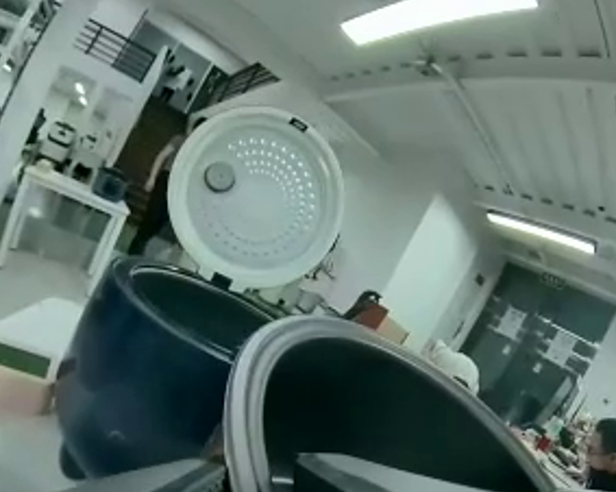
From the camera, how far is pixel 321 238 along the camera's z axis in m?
0.527

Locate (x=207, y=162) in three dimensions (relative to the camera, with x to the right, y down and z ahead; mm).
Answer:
(-141, -123, 458)

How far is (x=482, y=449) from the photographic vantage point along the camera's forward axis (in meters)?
0.170

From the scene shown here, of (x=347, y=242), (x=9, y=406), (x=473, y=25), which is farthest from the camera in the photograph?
(x=347, y=242)

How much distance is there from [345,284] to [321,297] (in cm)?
32.1

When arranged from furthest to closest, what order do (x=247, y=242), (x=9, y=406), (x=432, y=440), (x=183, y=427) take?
(x=247, y=242) > (x=9, y=406) > (x=183, y=427) > (x=432, y=440)

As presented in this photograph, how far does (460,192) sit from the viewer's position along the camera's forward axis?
3.783m

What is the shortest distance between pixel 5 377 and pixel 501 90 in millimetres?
3068

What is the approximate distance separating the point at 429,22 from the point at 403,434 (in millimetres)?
2022

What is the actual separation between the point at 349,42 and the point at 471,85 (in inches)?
44.16

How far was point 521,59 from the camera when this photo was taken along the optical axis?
6.241 feet

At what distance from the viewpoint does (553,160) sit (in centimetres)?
266.0

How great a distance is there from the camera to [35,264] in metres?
2.169

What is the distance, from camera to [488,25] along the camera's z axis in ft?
6.003

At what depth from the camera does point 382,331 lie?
332.7 cm

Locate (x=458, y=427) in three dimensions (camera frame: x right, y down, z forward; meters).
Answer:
(0.096, 0.108, 0.178)

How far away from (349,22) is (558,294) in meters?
4.264

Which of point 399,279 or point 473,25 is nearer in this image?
point 473,25

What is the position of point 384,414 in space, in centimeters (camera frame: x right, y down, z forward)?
(4.6, 9.5, 17.3)

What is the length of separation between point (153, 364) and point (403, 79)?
9.857ft

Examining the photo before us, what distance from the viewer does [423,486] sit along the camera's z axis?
0.239 ft

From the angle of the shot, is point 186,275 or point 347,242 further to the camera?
point 347,242

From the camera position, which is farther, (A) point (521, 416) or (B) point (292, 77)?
(B) point (292, 77)
